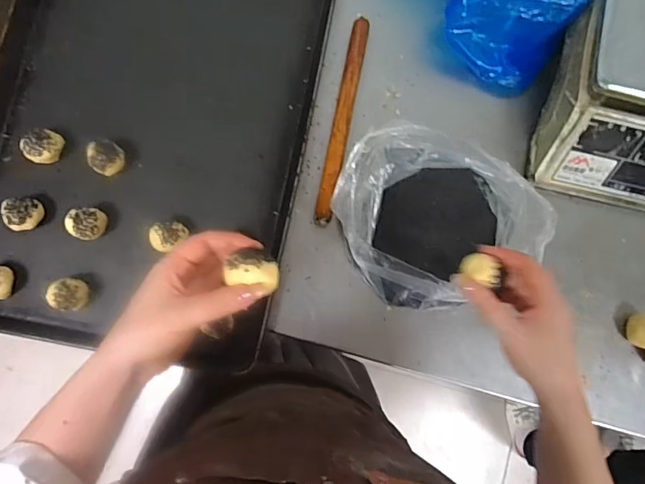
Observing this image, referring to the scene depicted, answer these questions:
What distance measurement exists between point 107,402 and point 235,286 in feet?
0.43

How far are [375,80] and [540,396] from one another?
0.45m

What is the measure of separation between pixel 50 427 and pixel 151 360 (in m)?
0.09

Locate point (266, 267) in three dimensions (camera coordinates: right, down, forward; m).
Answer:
(-0.044, 0.020, 0.346)

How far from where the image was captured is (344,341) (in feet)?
1.96

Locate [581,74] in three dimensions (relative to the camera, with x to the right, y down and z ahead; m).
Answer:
(0.324, -0.210, 0.550)

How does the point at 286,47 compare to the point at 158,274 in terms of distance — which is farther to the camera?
the point at 286,47

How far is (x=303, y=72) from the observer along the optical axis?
2.018ft

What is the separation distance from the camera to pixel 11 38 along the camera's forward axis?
0.57 meters

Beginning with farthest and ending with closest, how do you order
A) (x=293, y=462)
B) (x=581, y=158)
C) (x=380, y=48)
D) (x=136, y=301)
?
(x=380, y=48)
(x=581, y=158)
(x=136, y=301)
(x=293, y=462)

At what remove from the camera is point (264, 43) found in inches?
23.96

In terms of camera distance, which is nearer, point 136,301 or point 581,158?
point 136,301

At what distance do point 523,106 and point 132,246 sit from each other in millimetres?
587

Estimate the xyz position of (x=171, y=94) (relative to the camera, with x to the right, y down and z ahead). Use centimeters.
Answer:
(-20.5, -20.0, 59.6)

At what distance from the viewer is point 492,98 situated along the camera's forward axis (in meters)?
0.65

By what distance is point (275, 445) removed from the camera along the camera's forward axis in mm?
316

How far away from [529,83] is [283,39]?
0.36 m

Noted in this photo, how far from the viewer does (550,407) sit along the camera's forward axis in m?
0.39

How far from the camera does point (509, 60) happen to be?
1.997 feet

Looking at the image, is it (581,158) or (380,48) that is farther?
(380,48)

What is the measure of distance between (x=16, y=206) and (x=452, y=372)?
1.964 ft

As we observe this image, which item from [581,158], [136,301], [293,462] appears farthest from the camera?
[581,158]

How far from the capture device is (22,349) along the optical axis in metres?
1.32
